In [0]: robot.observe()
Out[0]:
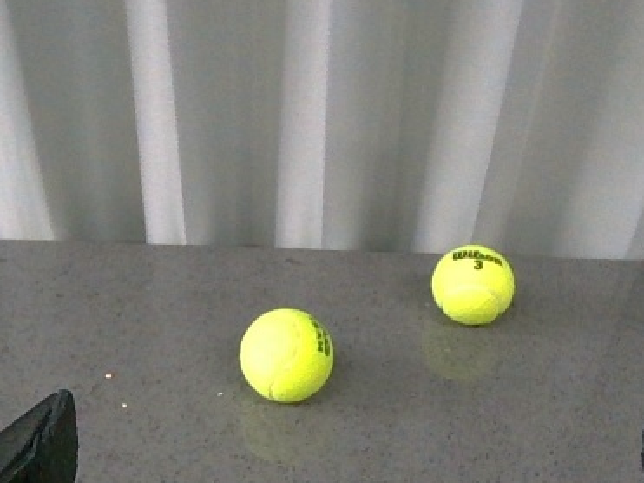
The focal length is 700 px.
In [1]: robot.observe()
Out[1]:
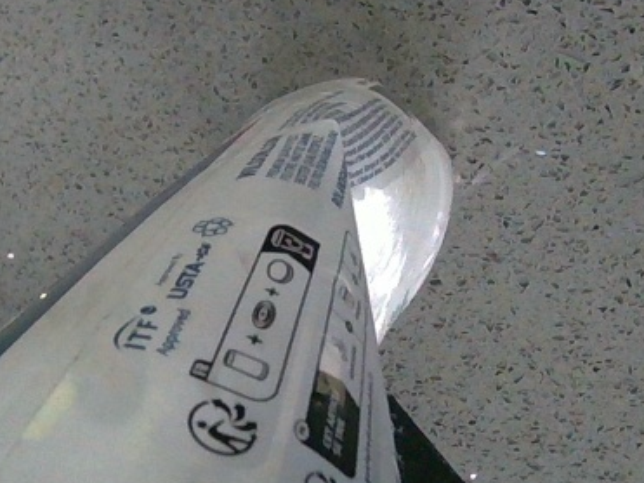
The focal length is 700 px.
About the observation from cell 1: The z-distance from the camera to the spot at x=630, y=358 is 23 centimeters.
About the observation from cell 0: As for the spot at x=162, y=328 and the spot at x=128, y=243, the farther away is the spot at x=128, y=243.
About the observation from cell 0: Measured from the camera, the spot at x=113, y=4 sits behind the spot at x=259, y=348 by 12 centimeters.
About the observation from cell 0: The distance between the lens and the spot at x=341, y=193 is 68 centimeters.
